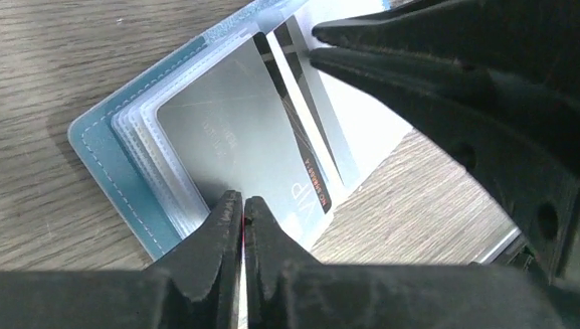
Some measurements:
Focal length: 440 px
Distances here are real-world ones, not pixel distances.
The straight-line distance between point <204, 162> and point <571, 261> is 9.8 cm.
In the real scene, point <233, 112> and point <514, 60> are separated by 8.3 cm, point to point.
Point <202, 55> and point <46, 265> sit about 8.1 cm from each other.
